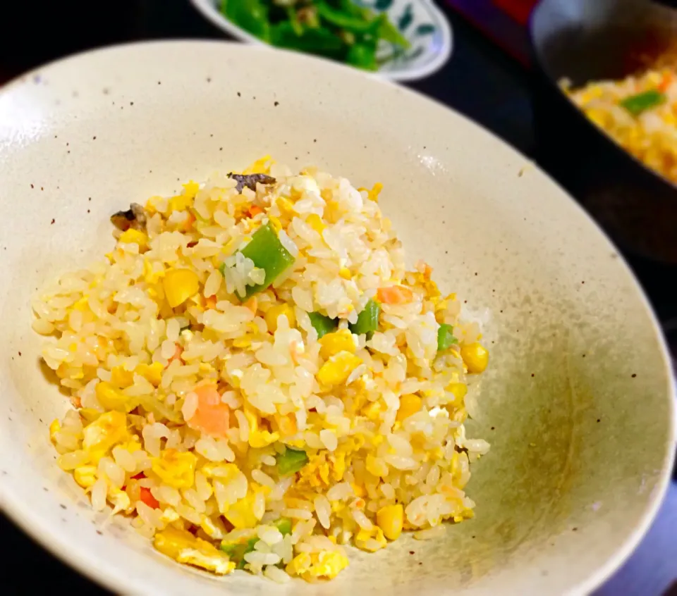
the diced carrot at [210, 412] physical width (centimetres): 1.1
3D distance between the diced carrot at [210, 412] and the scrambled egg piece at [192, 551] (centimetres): 3.6
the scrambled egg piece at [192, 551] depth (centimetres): 23.2
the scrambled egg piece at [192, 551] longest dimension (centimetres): 2.0
